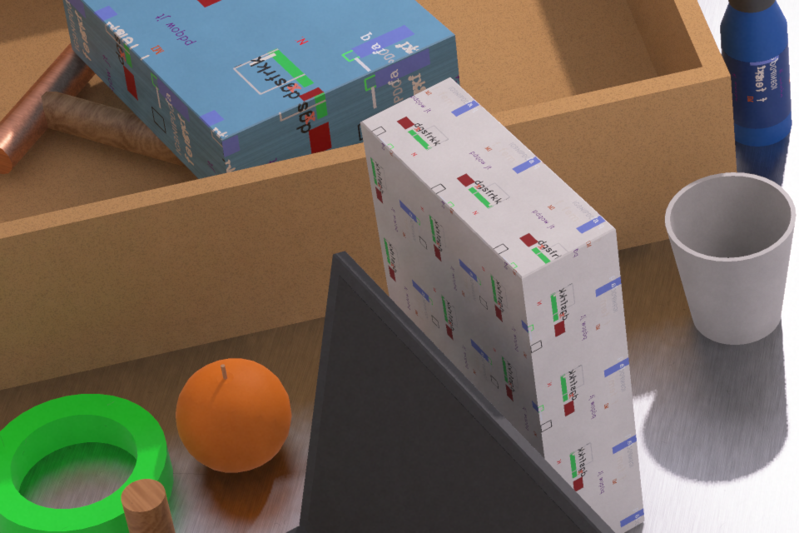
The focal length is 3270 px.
The distance from the camera to the box at x=510, y=286 comes out to 1.7 metres.
The distance from the camera to the cup at x=732, y=253 comes out to 2.0 metres.
The z-distance from the camera to pixel x=627, y=204 is 2.0 metres.
